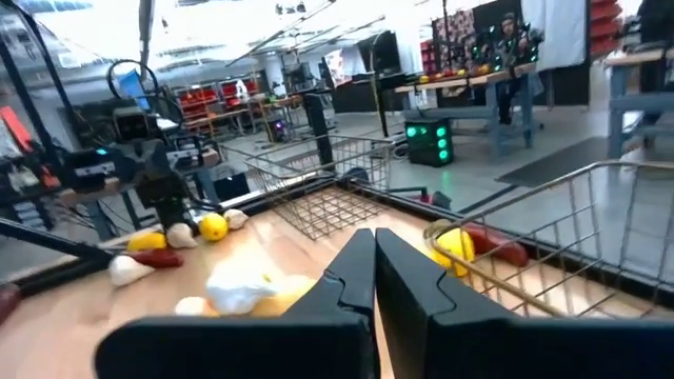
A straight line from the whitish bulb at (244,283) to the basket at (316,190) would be 51.5 centimeters long.
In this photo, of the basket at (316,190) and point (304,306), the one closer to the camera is point (304,306).
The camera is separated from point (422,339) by 6.1 centimeters.
